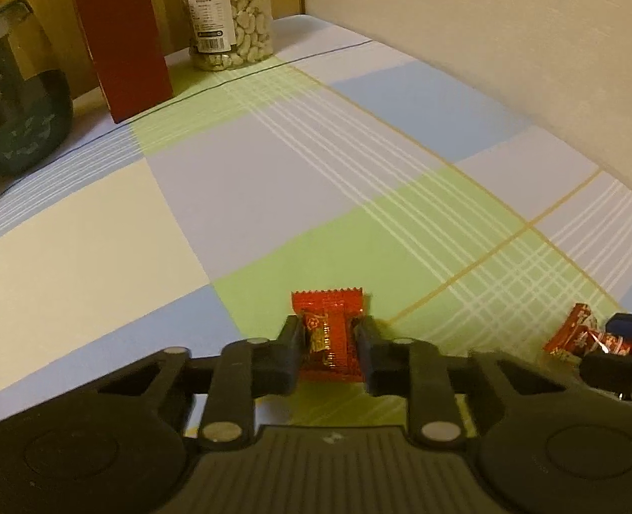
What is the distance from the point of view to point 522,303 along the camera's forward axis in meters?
0.175

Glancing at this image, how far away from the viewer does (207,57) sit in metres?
0.350

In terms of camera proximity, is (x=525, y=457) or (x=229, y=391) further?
(x=229, y=391)

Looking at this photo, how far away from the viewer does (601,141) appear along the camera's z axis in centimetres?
23.1

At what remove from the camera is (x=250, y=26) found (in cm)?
33.5

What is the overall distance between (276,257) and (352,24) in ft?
1.219

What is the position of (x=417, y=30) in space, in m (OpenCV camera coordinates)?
(0.108, -0.243, 0.340)

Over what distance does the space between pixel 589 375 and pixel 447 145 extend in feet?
0.629

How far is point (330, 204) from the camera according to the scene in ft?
0.750

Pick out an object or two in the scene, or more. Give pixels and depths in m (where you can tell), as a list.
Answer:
- pastel checked tablecloth (292, 197): 0.234 m
- rounded blue-tinted glass jar (4, 92)
- flat red foil-wrapped candy (330, 335): 0.153 m

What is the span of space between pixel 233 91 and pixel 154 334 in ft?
0.808

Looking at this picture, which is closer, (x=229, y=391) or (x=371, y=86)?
(x=229, y=391)

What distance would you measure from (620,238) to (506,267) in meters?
0.102

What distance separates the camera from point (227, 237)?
0.218m

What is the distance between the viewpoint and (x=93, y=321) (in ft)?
0.610

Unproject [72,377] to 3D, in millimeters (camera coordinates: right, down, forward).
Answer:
(-132, 67, 165)

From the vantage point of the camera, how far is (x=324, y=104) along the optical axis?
302 millimetres
